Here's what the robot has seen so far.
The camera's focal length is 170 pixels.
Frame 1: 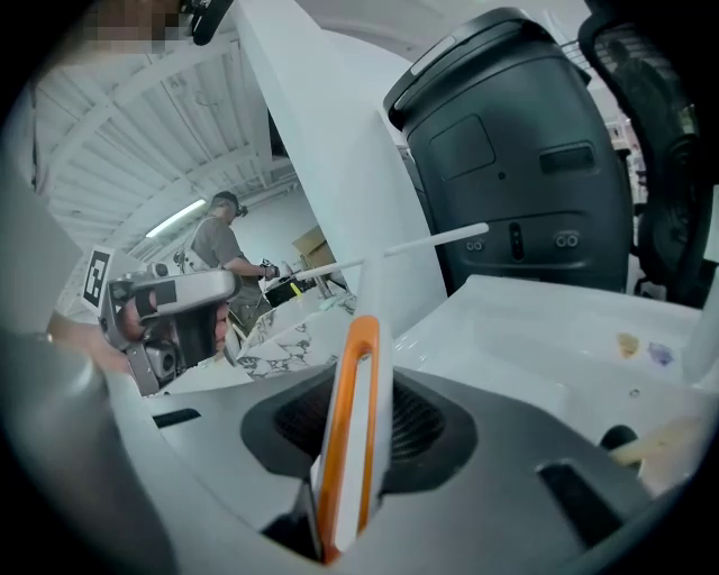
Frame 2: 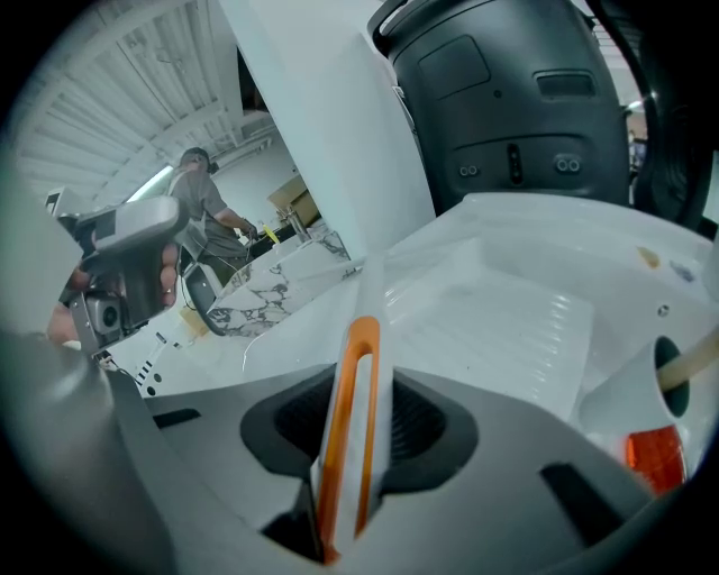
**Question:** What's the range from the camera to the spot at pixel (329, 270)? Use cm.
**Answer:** 51.8 centimeters

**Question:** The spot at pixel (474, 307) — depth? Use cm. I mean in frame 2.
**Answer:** 17.2 centimeters

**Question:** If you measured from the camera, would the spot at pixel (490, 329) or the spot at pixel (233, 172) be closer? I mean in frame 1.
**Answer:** The spot at pixel (490, 329)

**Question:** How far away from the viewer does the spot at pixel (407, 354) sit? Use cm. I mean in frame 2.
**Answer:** 15.7 centimeters

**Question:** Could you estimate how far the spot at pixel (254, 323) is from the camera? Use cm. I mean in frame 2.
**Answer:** 45.5 centimeters

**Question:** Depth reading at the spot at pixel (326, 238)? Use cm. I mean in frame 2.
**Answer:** 48.3 centimeters

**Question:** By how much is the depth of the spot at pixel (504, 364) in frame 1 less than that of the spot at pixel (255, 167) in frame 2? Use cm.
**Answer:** 238.0 centimeters

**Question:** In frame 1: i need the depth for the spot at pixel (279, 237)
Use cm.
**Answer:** 327.2 centimeters

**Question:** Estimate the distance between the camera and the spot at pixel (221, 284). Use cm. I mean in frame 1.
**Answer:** 12.8 centimeters

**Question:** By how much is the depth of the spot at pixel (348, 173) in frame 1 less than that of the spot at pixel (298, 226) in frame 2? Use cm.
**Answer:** 27.9 centimeters

